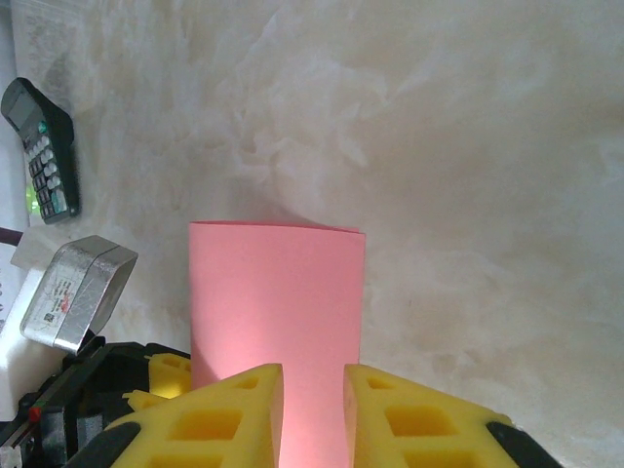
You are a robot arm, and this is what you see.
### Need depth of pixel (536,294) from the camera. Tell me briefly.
Close to 112 millimetres.

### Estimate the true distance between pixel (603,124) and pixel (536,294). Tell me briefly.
49 millimetres

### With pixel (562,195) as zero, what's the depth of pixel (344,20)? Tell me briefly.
By about 47 millimetres.

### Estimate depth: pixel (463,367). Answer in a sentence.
Its depth is about 128 millimetres.

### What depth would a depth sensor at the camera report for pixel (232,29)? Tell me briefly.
203 millimetres.

